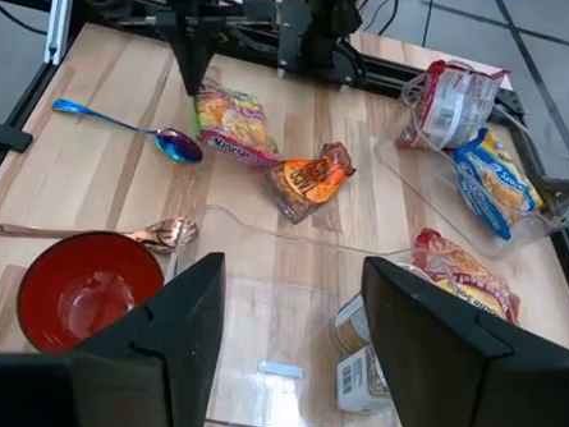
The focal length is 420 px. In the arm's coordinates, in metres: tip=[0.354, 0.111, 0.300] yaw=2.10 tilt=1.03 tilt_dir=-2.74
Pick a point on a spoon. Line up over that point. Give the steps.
Spoon: pixel (175, 143)
Where the gripper would land: below the image
Error right in the image ≈ -0.054 m
Error up in the image ≈ 0.316 m
Image right, in the arm's axes = (cos(yaw), sin(yaw)) = (cos(2.10), sin(2.10)) = (-0.505, 0.863)
Image up, in the arm's axes = (-sin(yaw), cos(yaw)) = (-0.863, -0.505)
Move = error right · image right + error up · image up = -0.054 · (-0.505, 0.863) + 0.316 · (-0.863, -0.505) = (-0.245, -0.206) m
Goal = tip + move = (0.354, 0.111) + (-0.245, -0.206) = (0.109, -0.095) m
Length of the move = √((-0.245)² + (-0.206)²) = 0.320 m
Lined up to begin with (within 0.02 m)? 0.320 ≥ 0.02, so no
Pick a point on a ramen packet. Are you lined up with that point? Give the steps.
Ramen packet: pixel (477, 287)
Where the gripper would land: below the image
Error right in the image ≈ 0.297 m
Error up in the image ≈ 0.154 m
Image right, in the arm's axes = (cos(yaw), sin(yaw)) = (cos(2.10), sin(2.10)) = (-0.505, 0.863)
Image up, in the arm's axes = (-sin(yaw), cos(yaw)) = (-0.863, -0.505)
Move = error right · image right + error up · image up = 0.297 · (-0.505, 0.863) + 0.154 · (-0.863, -0.505) = (-0.283, 0.179) m
Goal = tip + move = (0.354, 0.111) + (-0.283, 0.179) = (0.071, 0.290) m
Length of the move = √((-0.283)² + 0.179²) = 0.335 m
Lined up (within 0.02 m)? 0.335 ≥ 0.02, so no
